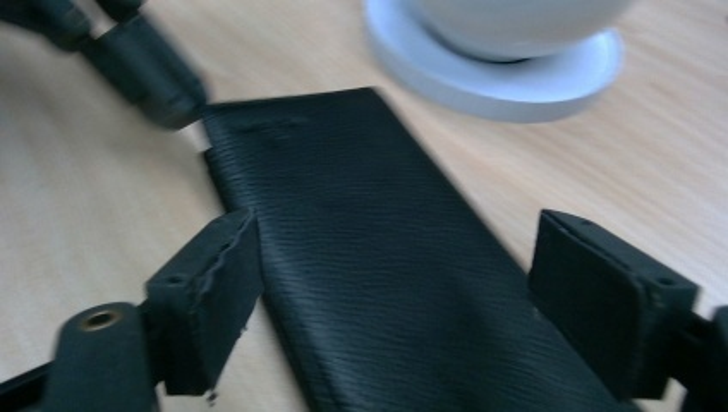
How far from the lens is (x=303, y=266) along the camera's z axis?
13.2 centimetres

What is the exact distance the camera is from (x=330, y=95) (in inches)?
7.12

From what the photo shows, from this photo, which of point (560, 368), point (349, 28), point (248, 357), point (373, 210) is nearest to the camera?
point (560, 368)

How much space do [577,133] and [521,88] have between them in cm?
4.2

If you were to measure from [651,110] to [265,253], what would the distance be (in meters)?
0.248

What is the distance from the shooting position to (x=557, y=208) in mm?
180

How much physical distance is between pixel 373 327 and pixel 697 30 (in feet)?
1.169

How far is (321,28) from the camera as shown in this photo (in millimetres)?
244

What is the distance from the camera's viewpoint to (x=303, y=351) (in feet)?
0.392

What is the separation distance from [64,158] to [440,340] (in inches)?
7.07

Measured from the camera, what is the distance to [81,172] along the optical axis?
16.4cm

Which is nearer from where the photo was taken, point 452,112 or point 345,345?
point 345,345

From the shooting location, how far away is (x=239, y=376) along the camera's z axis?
126mm

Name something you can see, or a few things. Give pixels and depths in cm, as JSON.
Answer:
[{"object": "wallet", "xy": [378, 258], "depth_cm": 13.8}]

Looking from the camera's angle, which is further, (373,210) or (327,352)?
(373,210)

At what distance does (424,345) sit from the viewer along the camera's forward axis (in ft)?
0.404

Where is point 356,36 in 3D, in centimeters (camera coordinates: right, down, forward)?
(-0.5, -11.0, 24.2)

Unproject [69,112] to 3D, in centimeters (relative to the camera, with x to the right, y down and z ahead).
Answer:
(-14.5, -4.6, 18.3)
